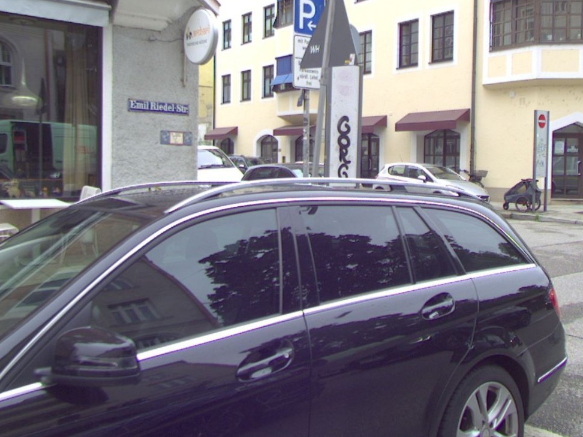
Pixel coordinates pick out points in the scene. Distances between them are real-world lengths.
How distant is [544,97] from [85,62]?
15666mm

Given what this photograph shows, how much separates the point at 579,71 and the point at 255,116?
18.4 meters

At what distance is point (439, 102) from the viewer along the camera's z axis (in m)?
22.7

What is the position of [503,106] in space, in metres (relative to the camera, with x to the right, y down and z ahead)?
(7.38, -3.77, 20.52)

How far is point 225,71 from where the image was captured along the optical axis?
35724mm

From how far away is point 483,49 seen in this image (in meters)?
21.1

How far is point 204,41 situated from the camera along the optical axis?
8622 millimetres

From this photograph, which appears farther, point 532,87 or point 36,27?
point 532,87

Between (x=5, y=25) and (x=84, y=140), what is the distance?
254 cm

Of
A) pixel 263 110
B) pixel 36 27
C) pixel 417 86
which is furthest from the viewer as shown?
pixel 263 110

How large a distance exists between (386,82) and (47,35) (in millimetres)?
17069

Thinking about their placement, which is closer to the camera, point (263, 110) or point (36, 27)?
point (36, 27)

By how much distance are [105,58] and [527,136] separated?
1584 cm

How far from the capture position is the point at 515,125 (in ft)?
66.4

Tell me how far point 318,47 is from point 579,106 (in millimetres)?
16808

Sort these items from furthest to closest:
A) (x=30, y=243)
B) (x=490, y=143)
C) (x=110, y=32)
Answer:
(x=490, y=143)
(x=110, y=32)
(x=30, y=243)

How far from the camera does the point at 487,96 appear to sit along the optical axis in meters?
21.0

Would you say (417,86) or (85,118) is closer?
(85,118)

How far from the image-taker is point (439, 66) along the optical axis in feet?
74.2

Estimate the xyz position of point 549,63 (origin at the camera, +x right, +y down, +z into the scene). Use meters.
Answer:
(8.33, -4.83, 18.92)

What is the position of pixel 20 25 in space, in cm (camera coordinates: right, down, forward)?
(-439, -302, 945)

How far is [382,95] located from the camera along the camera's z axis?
2515cm

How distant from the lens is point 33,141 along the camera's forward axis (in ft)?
42.8
